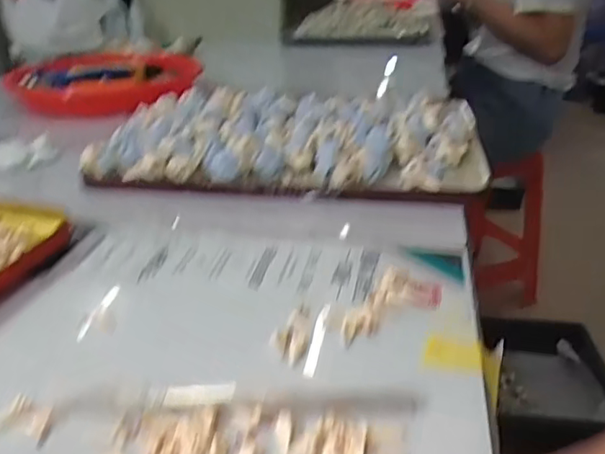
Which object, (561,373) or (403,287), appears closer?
(403,287)

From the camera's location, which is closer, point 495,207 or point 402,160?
point 402,160

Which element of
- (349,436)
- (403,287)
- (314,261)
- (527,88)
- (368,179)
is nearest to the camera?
(349,436)

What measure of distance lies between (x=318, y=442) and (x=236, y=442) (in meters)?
0.03

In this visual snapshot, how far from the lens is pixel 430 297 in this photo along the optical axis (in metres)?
0.30

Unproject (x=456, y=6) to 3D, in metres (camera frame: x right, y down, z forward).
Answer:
(0.357, -0.510, 1.331)

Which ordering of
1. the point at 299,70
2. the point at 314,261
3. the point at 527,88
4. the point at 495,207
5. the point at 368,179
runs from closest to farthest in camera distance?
the point at 314,261
the point at 368,179
the point at 299,70
the point at 527,88
the point at 495,207

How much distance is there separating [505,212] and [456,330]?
178.1 cm

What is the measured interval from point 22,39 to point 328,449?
769 millimetres

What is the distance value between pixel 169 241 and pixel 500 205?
1791 millimetres

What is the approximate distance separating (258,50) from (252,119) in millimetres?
580

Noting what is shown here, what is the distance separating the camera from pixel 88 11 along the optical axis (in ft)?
2.51

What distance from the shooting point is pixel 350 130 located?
457 millimetres

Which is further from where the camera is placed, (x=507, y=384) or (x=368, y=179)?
(x=507, y=384)

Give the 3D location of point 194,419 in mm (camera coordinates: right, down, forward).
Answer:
(-41, 73, 218)

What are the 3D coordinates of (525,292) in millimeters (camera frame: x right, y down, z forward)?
(624, 184, 1614)

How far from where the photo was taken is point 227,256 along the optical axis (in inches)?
13.44

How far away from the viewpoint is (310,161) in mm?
431

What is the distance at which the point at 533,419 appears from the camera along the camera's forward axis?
3.231 ft

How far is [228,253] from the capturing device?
34.3 cm

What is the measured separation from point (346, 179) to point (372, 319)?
0.463 ft

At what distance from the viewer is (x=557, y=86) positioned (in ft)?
4.30

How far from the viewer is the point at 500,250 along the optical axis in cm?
150.9
